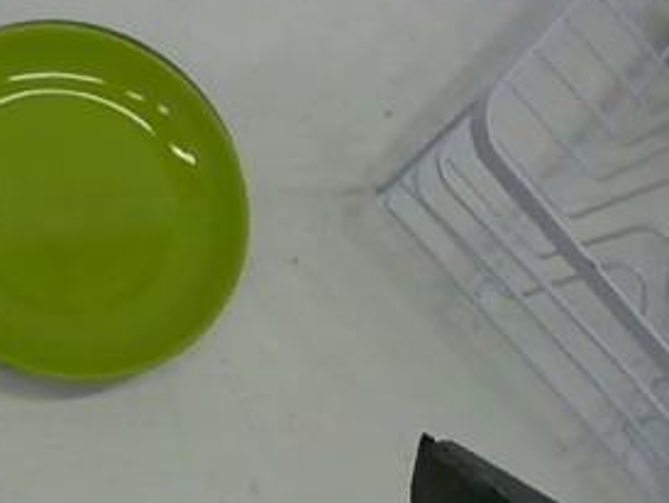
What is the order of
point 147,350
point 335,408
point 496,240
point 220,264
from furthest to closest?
point 496,240, point 335,408, point 220,264, point 147,350

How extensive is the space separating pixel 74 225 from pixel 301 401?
0.13 meters

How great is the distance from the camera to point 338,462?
0.43m

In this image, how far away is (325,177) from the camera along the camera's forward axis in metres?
0.47

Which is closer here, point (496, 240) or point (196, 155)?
point (196, 155)

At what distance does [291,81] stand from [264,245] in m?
0.09

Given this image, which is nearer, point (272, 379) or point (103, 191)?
point (103, 191)

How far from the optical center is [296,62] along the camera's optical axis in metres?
0.47

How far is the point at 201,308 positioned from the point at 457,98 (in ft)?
0.65

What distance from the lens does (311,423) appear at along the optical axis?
430 millimetres

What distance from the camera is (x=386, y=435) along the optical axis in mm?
448

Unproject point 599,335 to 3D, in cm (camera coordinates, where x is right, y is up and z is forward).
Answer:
(13.6, -4.5, 52.4)

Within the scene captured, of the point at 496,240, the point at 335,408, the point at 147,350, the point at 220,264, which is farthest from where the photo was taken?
the point at 496,240

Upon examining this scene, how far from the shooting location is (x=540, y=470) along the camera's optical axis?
1.591 feet

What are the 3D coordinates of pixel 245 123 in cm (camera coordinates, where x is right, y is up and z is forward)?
(-4.3, 5.9, 45.2)

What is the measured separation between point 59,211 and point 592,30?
0.33m

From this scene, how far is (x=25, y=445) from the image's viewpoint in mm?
365

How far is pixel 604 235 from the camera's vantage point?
0.54 meters

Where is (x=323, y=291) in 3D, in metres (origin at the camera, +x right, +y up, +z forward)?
(-0.006, -0.019, 0.450)

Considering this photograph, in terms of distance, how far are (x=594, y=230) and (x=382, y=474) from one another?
0.619ft

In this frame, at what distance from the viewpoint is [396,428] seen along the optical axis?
0.45 meters

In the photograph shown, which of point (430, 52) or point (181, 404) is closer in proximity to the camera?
point (181, 404)

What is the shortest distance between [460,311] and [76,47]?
8.75 inches
